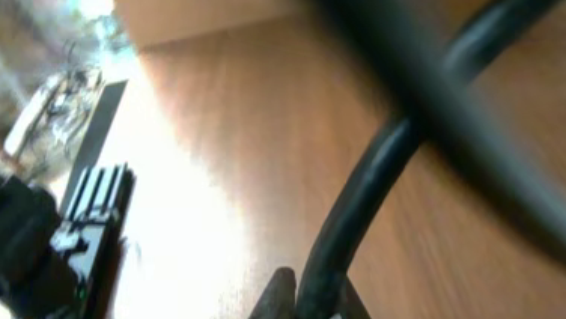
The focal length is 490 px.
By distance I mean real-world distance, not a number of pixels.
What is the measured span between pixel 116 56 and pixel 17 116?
568 millimetres

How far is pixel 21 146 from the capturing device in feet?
7.52

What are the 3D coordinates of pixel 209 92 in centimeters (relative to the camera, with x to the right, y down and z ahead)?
(-11.3, -10.5, 76.7)

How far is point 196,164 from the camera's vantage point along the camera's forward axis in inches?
25.63

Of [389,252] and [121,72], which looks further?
[121,72]

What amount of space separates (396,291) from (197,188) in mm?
278

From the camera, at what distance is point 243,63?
810mm

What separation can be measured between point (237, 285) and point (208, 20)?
0.56 m

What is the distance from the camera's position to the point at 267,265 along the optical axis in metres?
0.51

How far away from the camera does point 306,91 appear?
2.337 feet

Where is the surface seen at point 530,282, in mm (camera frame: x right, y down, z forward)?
(220, 109, 428)

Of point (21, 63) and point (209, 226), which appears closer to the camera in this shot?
point (209, 226)

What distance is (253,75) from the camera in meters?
0.78

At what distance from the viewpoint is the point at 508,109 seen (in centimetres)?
58.9

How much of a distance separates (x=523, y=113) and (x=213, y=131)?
40.9 centimetres

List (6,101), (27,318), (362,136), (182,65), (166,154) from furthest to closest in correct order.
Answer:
1. (6,101)
2. (182,65)
3. (166,154)
4. (362,136)
5. (27,318)

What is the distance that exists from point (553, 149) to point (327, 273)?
52.9 cm

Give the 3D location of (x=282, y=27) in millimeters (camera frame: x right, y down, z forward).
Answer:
(-1, -238, 868)

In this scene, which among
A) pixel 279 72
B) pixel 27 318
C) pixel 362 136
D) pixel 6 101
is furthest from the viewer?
pixel 6 101

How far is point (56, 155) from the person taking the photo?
7.172 feet

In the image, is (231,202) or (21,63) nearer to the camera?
(231,202)

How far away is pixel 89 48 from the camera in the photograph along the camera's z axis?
263.5cm

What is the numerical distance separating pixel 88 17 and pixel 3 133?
2.301 feet
